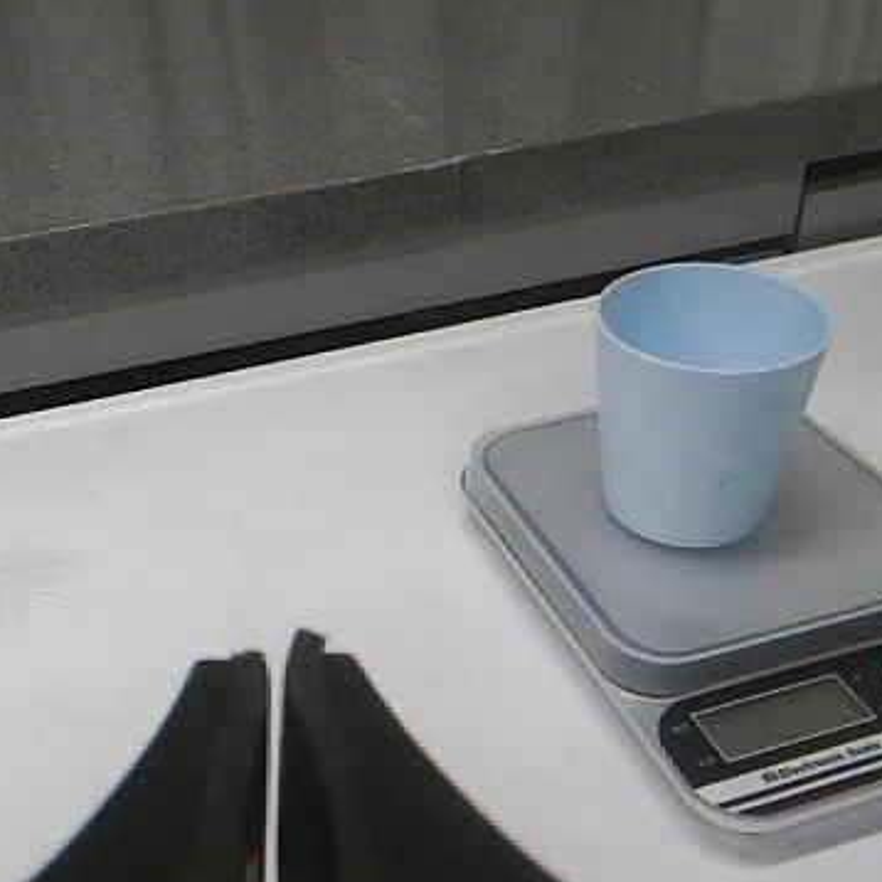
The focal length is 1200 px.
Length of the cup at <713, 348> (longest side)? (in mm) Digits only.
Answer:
100
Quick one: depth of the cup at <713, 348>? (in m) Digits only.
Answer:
0.441
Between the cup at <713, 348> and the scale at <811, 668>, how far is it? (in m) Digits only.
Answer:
0.117
